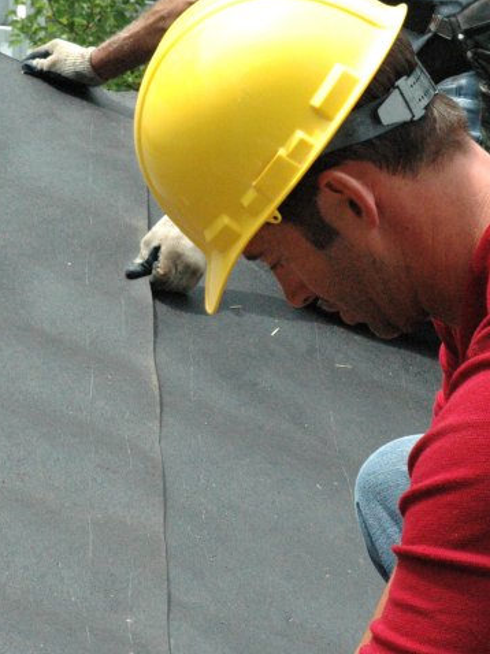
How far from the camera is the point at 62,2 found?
7.64 metres

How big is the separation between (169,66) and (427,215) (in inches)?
17.3

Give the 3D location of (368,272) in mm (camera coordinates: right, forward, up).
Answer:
(169, 2041, 74)

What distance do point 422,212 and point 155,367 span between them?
1.43 metres

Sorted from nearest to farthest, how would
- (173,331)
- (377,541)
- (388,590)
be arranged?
(388,590), (377,541), (173,331)

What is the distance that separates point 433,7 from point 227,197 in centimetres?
206

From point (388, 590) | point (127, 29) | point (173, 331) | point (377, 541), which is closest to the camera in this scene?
point (388, 590)

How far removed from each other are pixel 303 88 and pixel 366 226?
21cm

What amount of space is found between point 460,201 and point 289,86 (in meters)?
0.28

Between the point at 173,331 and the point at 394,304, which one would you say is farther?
the point at 173,331

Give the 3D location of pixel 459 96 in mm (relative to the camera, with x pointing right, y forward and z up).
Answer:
(601, 4161, 646)

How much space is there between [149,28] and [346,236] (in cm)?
255

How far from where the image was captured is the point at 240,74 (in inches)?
80.3

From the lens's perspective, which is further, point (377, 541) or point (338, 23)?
point (377, 541)

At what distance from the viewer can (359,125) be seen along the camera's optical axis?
200cm

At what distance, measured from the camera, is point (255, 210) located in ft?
6.85

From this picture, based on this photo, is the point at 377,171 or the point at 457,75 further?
the point at 457,75

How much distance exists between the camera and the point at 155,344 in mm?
3445

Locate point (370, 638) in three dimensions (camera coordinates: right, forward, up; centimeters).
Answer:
(16, 192, -40)

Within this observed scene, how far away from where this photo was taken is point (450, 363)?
94.0 inches

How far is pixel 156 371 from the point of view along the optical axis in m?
3.32

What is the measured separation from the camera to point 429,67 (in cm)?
410

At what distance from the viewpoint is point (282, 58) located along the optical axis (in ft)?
6.66
